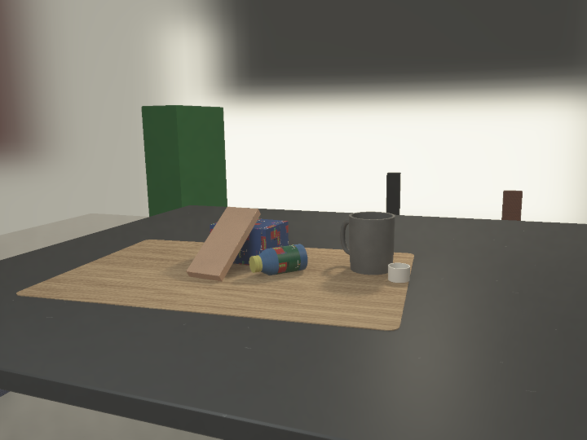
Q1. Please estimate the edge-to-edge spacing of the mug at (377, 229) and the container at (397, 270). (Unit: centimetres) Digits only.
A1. 1.9

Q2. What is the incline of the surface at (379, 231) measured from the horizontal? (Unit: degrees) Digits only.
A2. 90

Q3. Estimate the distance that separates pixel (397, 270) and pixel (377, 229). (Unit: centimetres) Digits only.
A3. 8.3

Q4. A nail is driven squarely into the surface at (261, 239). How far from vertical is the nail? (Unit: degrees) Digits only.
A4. 90

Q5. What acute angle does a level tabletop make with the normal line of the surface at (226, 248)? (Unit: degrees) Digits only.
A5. 55

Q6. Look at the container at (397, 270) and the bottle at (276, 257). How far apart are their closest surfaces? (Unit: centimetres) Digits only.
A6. 14.8

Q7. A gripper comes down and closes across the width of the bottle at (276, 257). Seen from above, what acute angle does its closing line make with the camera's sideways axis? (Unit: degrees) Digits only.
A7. 62

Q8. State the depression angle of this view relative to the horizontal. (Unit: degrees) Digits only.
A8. 11

